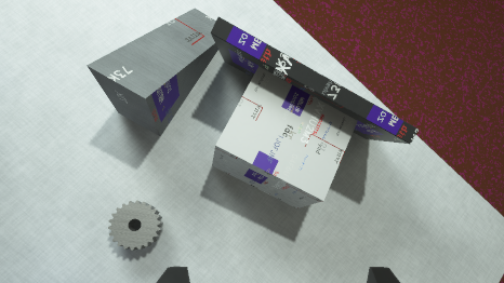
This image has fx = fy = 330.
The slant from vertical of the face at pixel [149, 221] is 90 degrees.
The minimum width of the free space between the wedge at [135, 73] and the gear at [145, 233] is 6.5 cm.
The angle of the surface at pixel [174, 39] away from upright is 56 degrees.
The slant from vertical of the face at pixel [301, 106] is 90 degrees.
